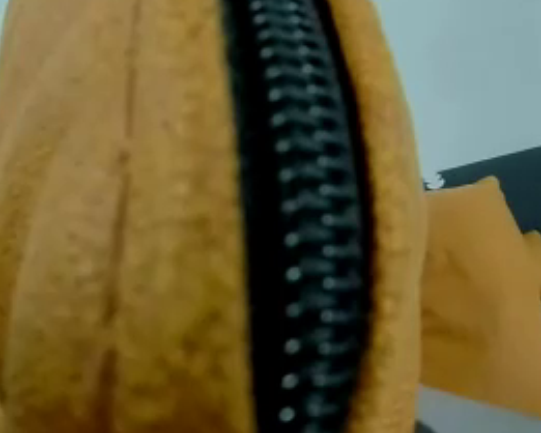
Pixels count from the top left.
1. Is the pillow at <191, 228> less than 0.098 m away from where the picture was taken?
yes
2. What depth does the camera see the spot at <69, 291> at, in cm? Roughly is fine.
4 cm
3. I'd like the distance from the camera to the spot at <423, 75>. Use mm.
666 mm
